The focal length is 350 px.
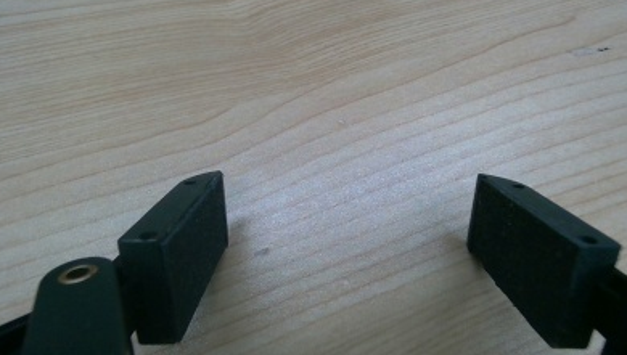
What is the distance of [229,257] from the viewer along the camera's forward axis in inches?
4.30

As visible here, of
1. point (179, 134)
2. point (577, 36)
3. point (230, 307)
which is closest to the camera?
point (230, 307)

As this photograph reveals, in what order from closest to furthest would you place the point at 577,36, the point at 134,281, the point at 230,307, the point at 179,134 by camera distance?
the point at 134,281
the point at 230,307
the point at 179,134
the point at 577,36

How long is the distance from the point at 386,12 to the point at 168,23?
0.324 feet

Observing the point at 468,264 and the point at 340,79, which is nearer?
the point at 468,264

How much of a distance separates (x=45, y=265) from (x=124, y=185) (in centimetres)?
3.2

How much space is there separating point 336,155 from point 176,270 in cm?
7.4

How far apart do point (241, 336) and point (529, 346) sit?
82mm

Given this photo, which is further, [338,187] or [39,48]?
[39,48]

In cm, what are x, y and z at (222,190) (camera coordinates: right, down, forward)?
(-2.4, 0.3, 9.1)

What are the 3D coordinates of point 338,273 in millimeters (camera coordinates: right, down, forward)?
(8, 30, 108)

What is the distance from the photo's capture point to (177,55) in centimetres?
14.5

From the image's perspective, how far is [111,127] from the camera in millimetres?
129

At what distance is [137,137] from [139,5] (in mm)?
74

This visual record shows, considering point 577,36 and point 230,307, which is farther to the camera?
point 577,36

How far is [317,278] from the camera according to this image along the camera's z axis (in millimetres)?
107

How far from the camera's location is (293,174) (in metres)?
0.122

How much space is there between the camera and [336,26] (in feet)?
0.508

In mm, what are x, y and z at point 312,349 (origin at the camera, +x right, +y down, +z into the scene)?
(0, 49, 99)

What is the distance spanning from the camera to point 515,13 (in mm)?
161

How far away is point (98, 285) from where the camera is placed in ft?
0.186

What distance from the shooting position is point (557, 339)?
2.56 inches

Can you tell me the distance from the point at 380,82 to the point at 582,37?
0.321ft
